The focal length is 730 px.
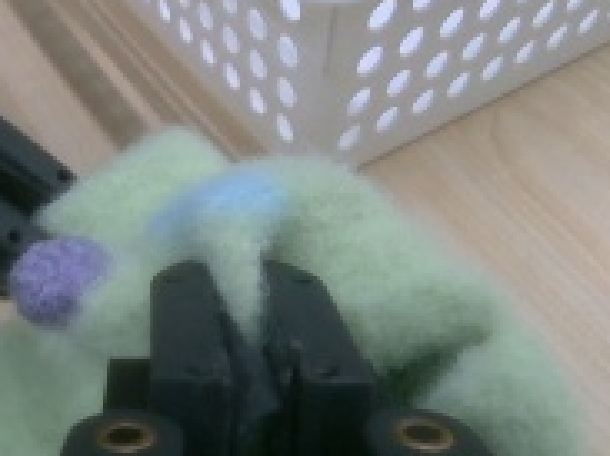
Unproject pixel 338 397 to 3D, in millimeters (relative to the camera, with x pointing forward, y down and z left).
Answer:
(75, 17, -3)

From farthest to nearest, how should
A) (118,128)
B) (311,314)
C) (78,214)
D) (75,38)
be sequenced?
(75,38) → (118,128) → (78,214) → (311,314)

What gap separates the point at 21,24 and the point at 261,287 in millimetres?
246

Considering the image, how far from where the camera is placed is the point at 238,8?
0.221 m

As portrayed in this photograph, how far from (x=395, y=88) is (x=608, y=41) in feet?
0.368

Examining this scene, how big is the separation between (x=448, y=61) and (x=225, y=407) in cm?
18.3

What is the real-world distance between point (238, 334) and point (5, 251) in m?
0.072

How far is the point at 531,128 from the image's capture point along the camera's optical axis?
0.278 m

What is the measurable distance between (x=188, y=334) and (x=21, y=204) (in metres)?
0.088

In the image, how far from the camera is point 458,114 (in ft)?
0.882

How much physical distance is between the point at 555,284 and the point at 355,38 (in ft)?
0.327

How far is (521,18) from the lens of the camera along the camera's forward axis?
244mm

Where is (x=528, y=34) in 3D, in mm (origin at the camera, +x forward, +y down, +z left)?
(254, -61, -69)

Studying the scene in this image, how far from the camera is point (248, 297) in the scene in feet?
0.308

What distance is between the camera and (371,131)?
0.240 metres

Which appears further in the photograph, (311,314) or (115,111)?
(115,111)

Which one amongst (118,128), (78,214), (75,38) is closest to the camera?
(78,214)

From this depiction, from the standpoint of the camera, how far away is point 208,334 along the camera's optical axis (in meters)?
0.083

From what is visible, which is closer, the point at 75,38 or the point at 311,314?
the point at 311,314

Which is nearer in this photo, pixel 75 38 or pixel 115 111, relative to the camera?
pixel 115 111

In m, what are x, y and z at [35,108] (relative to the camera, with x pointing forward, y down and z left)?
(0.264, -0.046, 0.102)

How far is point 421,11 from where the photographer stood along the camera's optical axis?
0.205 metres

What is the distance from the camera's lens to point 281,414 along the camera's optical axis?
0.080 meters
